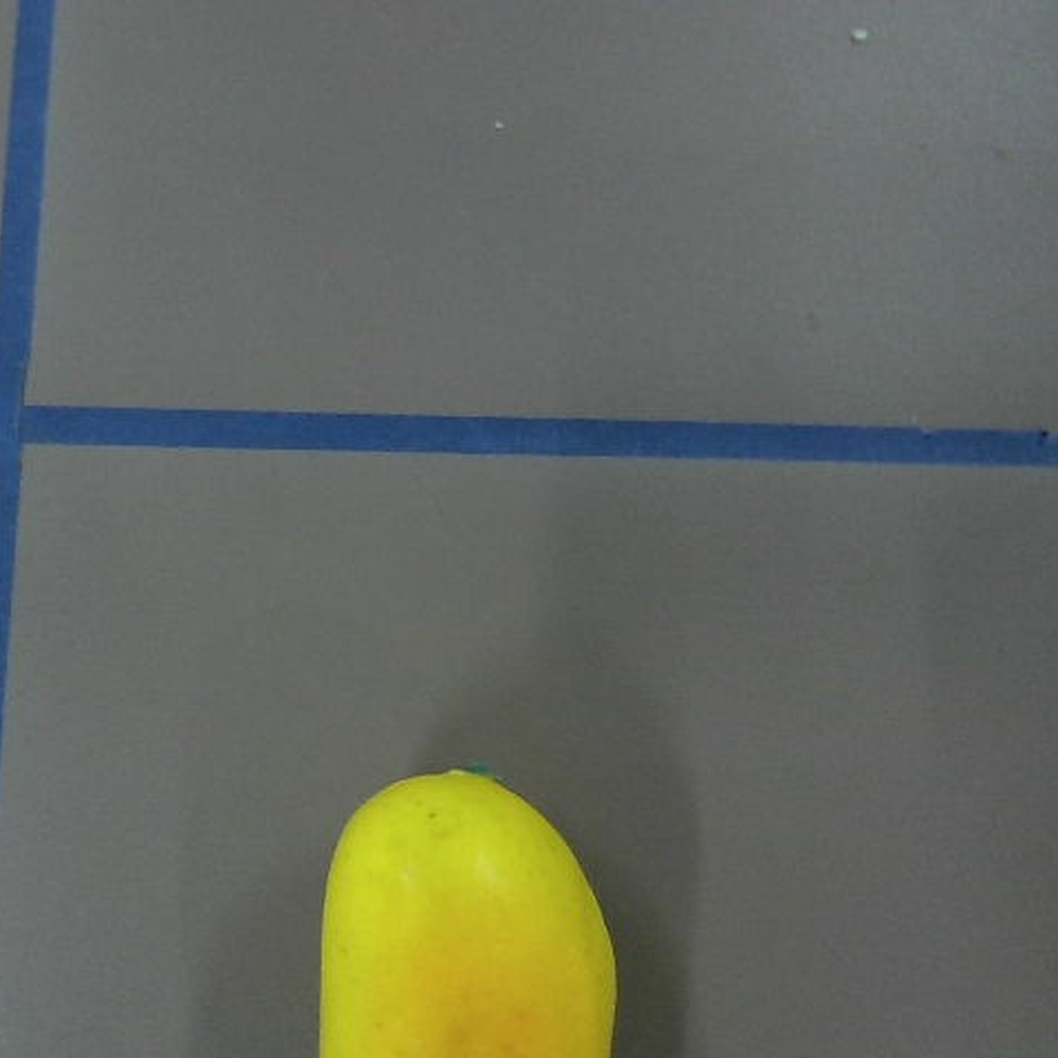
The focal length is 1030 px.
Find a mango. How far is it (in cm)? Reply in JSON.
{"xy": [466, 942], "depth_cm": 19.0}
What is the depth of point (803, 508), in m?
0.26
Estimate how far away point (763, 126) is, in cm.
27.1
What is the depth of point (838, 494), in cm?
25.9
